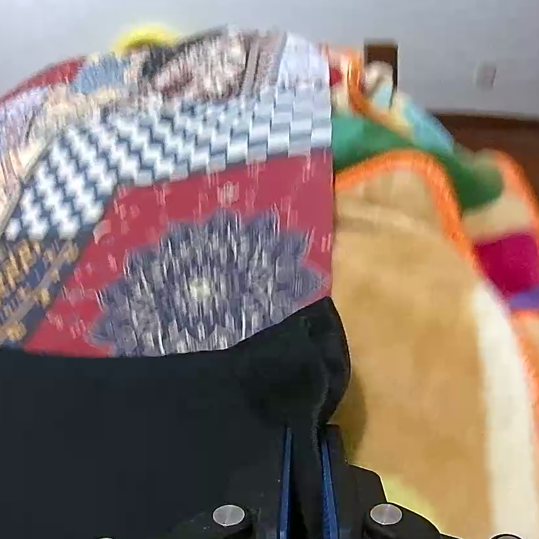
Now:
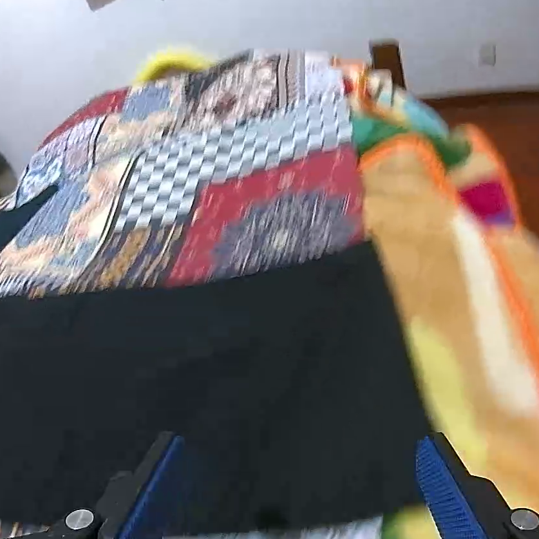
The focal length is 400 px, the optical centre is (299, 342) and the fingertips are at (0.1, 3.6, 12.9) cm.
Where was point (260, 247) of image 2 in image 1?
[171, 291]
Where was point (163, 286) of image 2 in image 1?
[26, 345]
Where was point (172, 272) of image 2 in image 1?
[44, 322]
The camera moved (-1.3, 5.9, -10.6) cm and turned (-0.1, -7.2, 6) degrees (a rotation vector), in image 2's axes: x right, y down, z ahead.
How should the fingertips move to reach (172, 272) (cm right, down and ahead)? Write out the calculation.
In image 1: (44, 322)
Lens distortion: noticeable, but triangulation still works here
Without the rotation = (44, 322) rotated by (0.1, 7.2, -6) degrees = (109, 345)
Parallax in y = 345 - 272 = 73 px
Pixels from centre = 345 - 342 = 3 px
Depth = (focal length * move down - pixels from centre * move ahead) / parallax = (400 * 5.9 - 3 * (-10.6)) / 73 = (2360 - (-31.8)) / 73 = 2391.8 / 73 = 32.8 cm
Right of the camera: about -10.9 cm
Down from the camera: about -5.9 cm
Offset = (right, down, depth) - fingertips = (-10.9, -5.9, 32.8) - (0.1, 3.6, 12.9) = (-11.0, -9.5, 19.9) cm
Between the fingers? no
